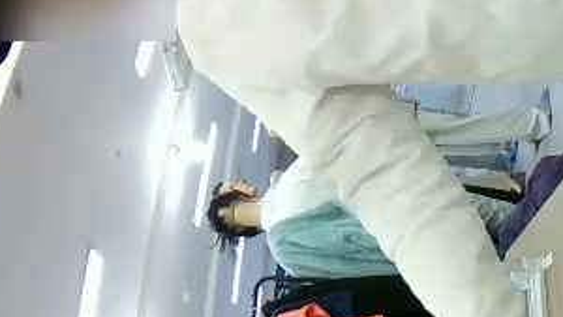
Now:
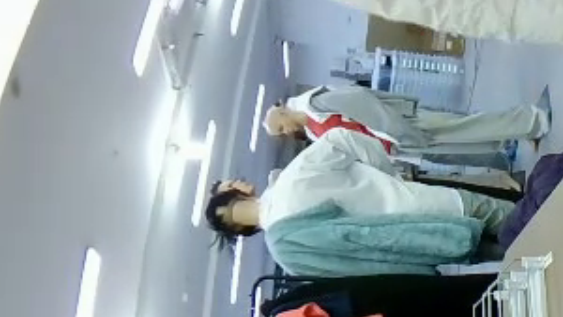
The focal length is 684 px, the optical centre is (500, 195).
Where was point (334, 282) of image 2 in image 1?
[336, 283]
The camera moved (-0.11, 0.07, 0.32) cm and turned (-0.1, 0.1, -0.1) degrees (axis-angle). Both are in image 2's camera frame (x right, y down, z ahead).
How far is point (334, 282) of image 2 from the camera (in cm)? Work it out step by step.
Match in image 1: (336, 283)
Lens distortion: small
With the camera's turn undone = (336, 283) rotated by (0.1, -0.1, 0.1) degrees = (335, 282)
Parallax in x = 335 - 334 = 1 px, too small to triangulate
Depth ≈ 198.5 cm
